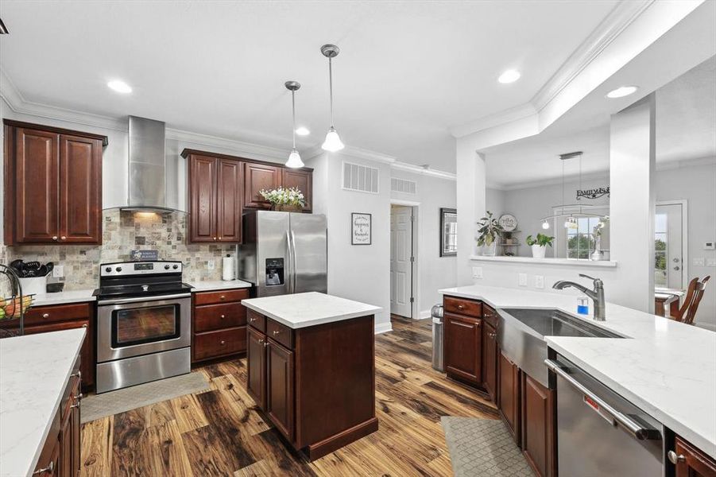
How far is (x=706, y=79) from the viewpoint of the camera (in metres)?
2.76

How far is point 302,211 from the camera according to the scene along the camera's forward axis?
4.73 m

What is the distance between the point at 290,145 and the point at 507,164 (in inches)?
136

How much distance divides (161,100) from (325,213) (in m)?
2.20

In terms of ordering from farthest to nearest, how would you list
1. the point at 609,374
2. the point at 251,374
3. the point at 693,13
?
the point at 251,374 → the point at 693,13 → the point at 609,374

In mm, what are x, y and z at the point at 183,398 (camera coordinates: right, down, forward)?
(-1544, 1414, 3000)

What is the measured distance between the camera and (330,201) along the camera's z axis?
181 inches

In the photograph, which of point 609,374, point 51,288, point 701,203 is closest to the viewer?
point 609,374

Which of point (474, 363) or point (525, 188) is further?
point (525, 188)

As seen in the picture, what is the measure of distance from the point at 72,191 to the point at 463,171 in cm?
407

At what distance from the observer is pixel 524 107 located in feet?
10.7

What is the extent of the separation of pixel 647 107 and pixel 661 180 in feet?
13.9

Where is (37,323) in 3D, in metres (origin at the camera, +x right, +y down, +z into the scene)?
(-2.73, 0.73, 2.89)

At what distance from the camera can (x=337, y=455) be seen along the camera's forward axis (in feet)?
7.18

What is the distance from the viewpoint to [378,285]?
203 inches

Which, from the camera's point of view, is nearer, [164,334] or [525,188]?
[164,334]

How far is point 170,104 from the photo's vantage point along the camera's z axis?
129 inches

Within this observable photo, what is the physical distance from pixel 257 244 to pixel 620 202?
138 inches

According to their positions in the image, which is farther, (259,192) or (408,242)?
(408,242)

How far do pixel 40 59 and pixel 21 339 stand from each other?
209 cm

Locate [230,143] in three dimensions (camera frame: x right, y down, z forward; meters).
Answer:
(-1.66, -1.23, 4.41)

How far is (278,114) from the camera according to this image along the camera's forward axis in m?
3.54

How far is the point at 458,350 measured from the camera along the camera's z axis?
10.5 feet
